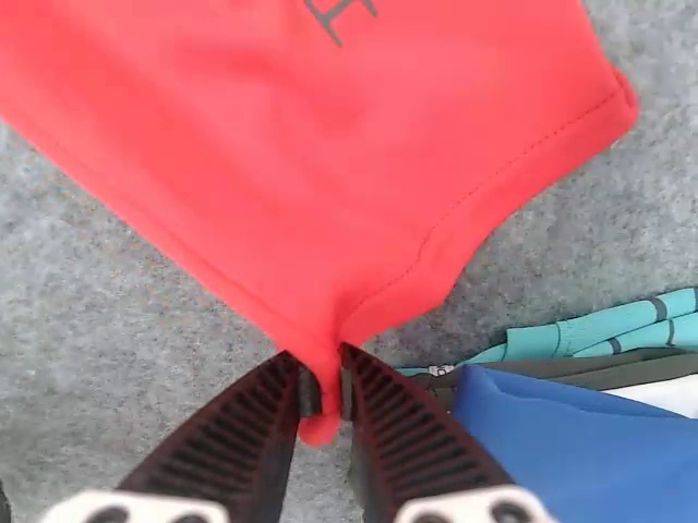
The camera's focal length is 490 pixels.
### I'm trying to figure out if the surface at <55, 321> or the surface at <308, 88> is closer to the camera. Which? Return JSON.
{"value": "surface at <308, 88>"}

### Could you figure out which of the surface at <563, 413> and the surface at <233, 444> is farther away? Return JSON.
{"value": "surface at <563, 413>"}

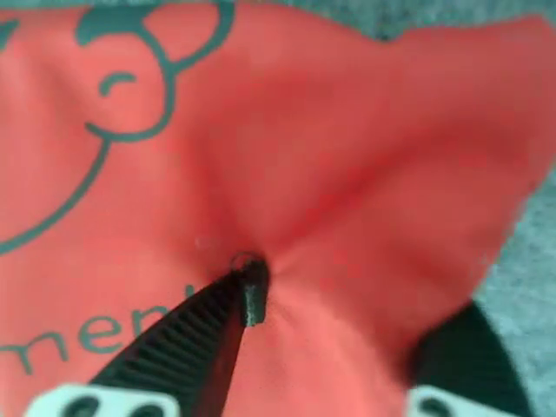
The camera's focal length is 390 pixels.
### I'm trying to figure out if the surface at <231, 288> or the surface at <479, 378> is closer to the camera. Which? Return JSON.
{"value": "surface at <479, 378>"}

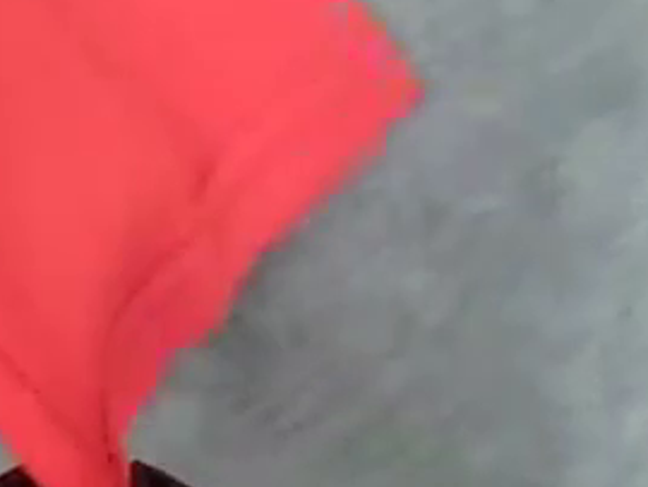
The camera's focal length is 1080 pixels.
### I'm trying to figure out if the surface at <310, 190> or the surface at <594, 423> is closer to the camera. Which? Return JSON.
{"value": "surface at <310, 190>"}

